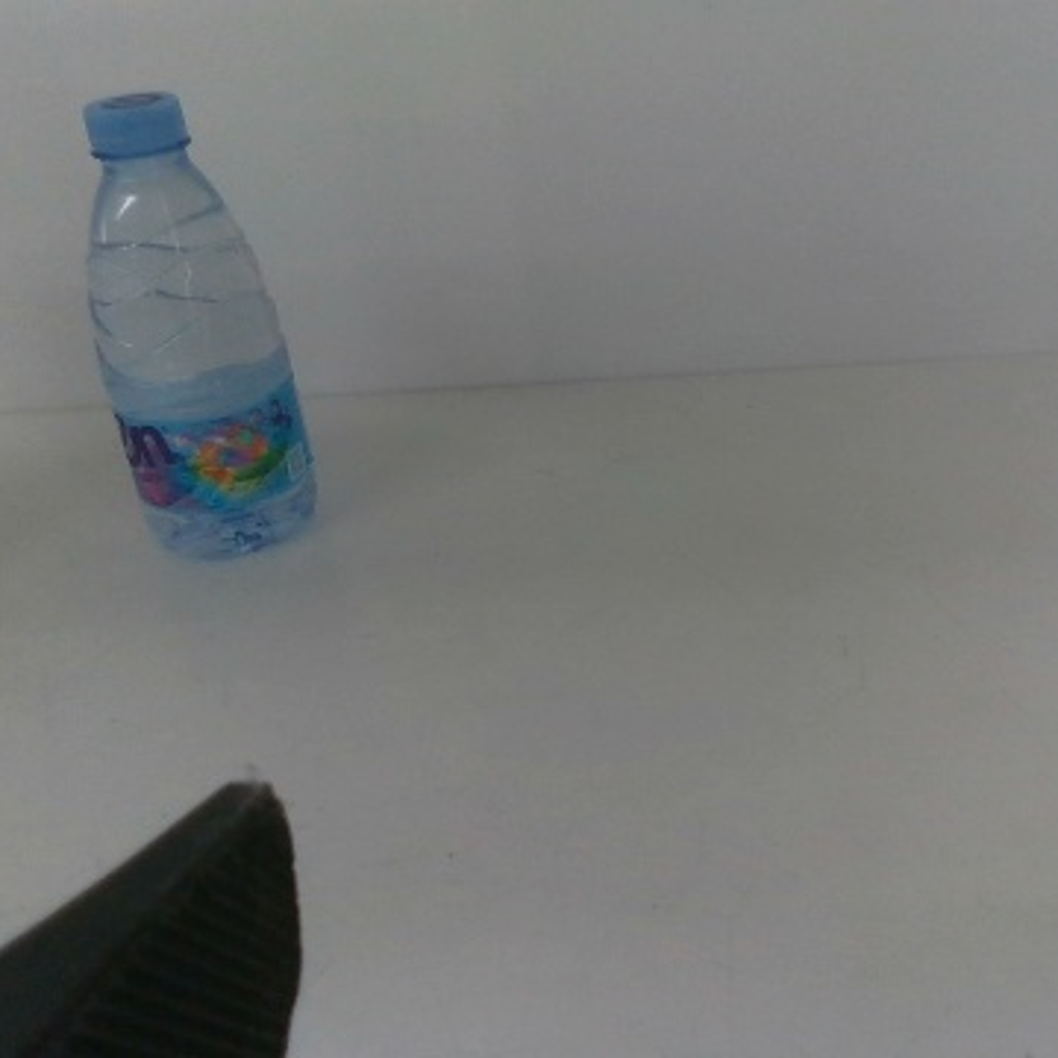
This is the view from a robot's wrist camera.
<question>need width of the bottle at 189,336
(in cm)</question>
<answer>6.4</answer>
<question>how long is the bottle at 189,336
(in cm)</question>
<answer>16.8</answer>
<question>Depth of the bottle at 189,336 from the viewer in cm?</question>
<answer>47.6</answer>
